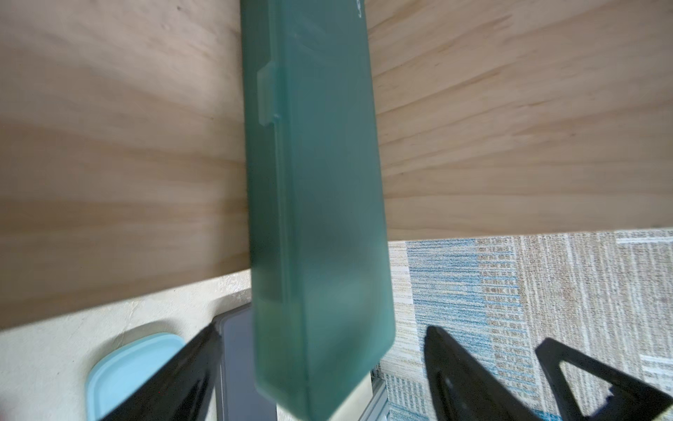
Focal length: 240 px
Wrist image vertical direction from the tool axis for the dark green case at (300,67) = up
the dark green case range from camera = 0.085 m
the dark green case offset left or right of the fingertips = 0.009 m left
